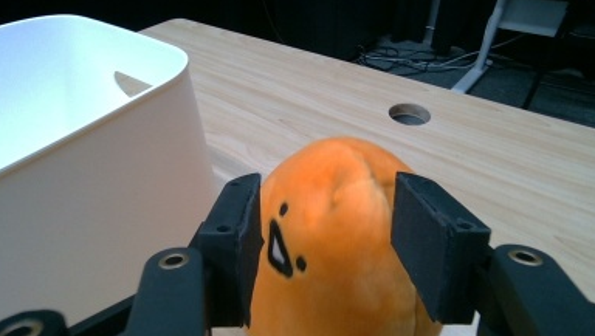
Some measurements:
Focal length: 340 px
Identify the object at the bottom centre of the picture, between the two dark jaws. It is an orange plush toy with a simple black face.
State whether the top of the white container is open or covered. Open at the top.
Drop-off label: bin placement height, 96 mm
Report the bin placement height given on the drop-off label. The bin placement height is 96 mm.
Is the camera closer to the plush toy near (343, 245) than to pixel (442, 106)? Yes
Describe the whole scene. A black two-fingered gripper is positioned around a soft orange toy with a small black face, above a light wood-grain table. A white bin stands on the left, and the table has a round hole in its surface. The background is dark, with cables on the floor.
What's the spatial distance between pixel (436, 3) and the plush toy near (343, 245) in cm? Leave out the unit. 229.3
